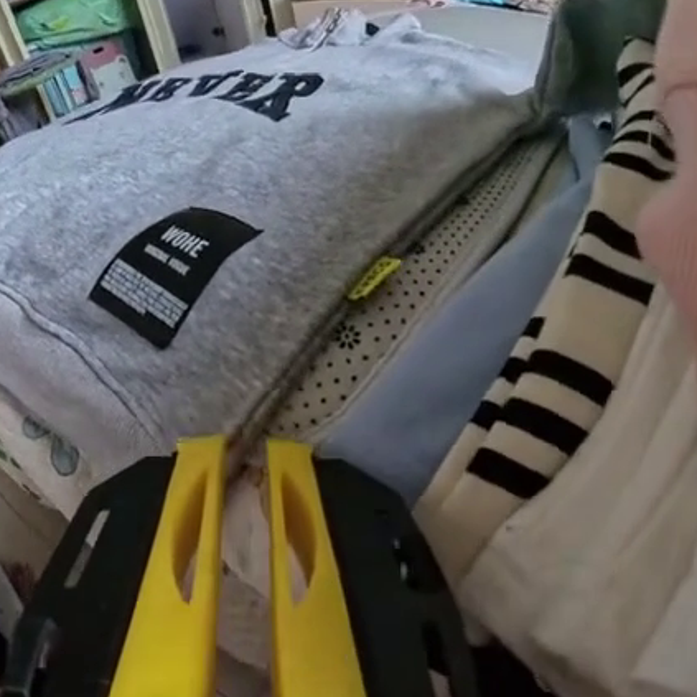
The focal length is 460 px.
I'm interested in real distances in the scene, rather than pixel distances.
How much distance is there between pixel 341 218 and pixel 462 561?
17.2cm

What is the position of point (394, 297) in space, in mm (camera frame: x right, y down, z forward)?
(21, -23, 215)

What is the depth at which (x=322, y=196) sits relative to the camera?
0.829 ft

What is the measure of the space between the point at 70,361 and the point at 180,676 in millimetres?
215

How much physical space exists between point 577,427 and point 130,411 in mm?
180

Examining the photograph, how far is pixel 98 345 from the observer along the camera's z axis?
0.218 m

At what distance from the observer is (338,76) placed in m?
0.465

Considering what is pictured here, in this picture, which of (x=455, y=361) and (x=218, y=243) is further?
(x=218, y=243)

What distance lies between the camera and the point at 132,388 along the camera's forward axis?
7.91 inches

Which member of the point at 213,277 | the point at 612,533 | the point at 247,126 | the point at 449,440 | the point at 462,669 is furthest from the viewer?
the point at 247,126

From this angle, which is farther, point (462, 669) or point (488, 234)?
point (488, 234)

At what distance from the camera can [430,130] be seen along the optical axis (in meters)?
0.324

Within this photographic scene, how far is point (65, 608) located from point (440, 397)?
13.5cm

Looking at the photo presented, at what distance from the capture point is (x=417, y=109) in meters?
0.357

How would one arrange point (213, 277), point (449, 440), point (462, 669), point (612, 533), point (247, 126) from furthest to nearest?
1. point (247, 126)
2. point (213, 277)
3. point (449, 440)
4. point (612, 533)
5. point (462, 669)

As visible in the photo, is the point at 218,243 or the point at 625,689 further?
the point at 218,243

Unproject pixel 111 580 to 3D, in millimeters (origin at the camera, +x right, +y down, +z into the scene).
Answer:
(-40, 39, 66)

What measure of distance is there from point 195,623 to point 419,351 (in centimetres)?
13.1

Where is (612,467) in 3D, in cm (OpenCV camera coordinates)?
(7.2, 2.7, 11.4)

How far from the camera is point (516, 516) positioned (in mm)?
125

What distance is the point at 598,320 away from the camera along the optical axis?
144 millimetres

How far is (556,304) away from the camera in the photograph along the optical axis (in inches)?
6.06

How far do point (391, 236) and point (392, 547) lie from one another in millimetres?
178
